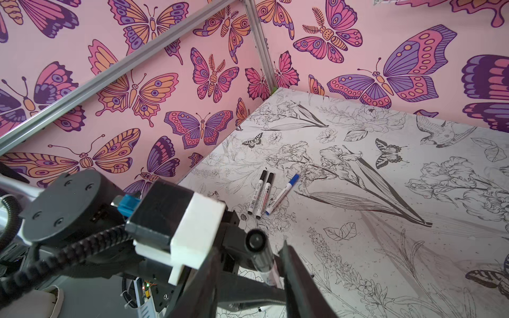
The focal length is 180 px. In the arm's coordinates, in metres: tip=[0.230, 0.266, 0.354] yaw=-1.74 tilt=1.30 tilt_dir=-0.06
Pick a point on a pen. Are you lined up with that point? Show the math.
Pen: at (292, 181)
Where the gripper would land, going straight down: (255, 264)
Offset right in the image ≈ 0.008 m
Offset up in the image ≈ 0.280 m
Image right, in the arm's axes = (cos(yaw), sin(yaw)) = (cos(-1.74), sin(-1.74)) = (-0.168, -0.986)
Image up, in the arm's axes = (-sin(yaw), cos(yaw)) = (0.986, -0.168)
Move = offset right × image right + offset up × image up = 0.008 × (-0.168, -0.986) + 0.280 × (0.986, -0.168) = (0.275, -0.055) m
Target = tip + move = (0.230, 0.266) + (0.275, -0.055) = (0.505, 0.211) m
Length of the move = √(0.275² + (-0.055)²) = 0.280 m
Lined up (within 0.02 m)? 0.280 ≥ 0.02, so no
